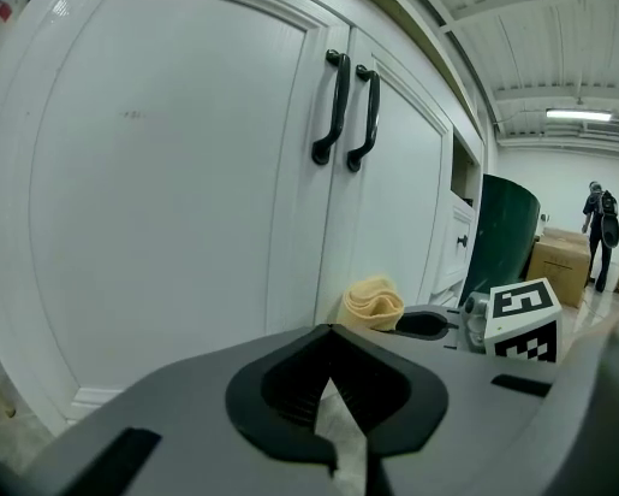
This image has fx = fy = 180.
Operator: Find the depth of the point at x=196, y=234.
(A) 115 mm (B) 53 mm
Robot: (A) 115 mm
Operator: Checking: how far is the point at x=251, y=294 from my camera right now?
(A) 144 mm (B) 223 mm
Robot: (A) 144 mm
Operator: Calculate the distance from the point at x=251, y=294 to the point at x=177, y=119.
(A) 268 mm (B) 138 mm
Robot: (B) 138 mm
